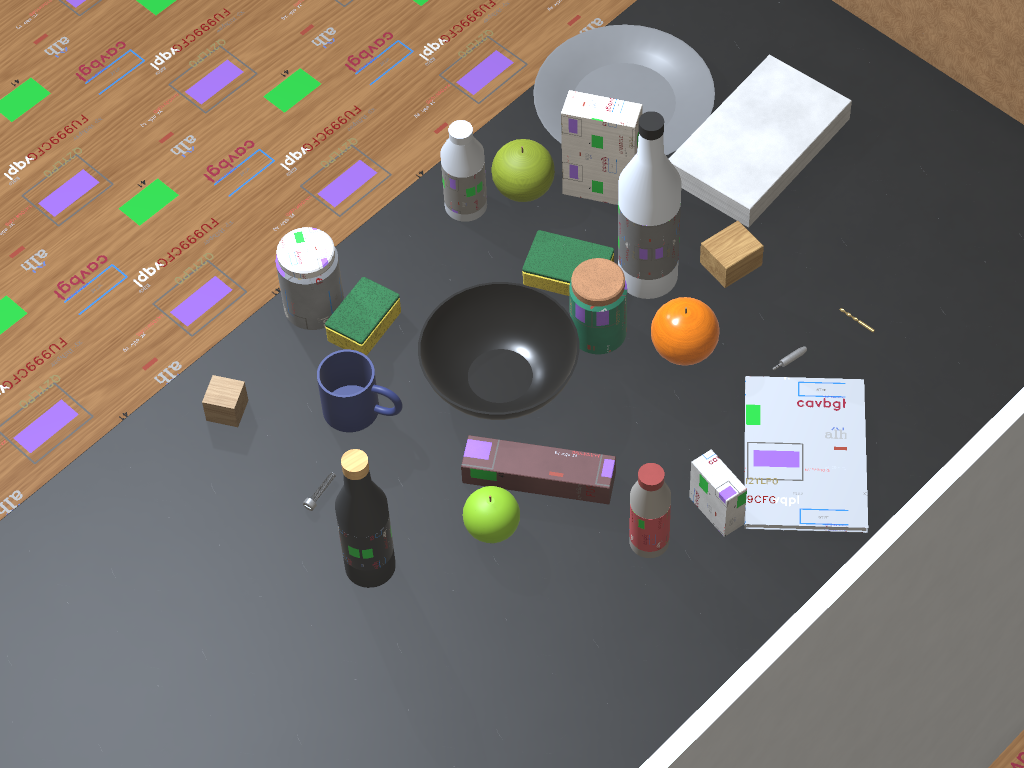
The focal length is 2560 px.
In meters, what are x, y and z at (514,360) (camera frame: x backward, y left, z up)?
(-3.174, -0.003, 0.029)

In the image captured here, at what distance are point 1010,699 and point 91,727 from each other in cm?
128.9

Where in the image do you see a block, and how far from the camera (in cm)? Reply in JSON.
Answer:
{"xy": [731, 254], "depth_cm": 320.8}

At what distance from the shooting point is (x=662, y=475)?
2.903 metres

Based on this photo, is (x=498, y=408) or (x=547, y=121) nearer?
(x=498, y=408)

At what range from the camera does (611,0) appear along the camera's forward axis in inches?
176.57

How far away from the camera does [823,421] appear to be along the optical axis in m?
3.101

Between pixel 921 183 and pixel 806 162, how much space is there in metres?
0.150

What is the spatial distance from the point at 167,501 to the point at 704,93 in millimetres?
904

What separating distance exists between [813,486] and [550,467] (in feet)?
1.030

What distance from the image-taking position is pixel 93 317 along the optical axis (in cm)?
413.3

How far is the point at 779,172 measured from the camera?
10.772 ft

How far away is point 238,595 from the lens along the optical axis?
300.2 cm

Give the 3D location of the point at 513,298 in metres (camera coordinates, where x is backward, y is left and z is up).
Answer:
(-3.175, -0.002, 0.106)

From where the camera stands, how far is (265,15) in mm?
4489

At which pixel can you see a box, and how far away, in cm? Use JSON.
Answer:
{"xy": [759, 140], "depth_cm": 331.4}

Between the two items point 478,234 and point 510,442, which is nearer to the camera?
point 510,442

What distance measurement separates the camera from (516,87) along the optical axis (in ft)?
14.368
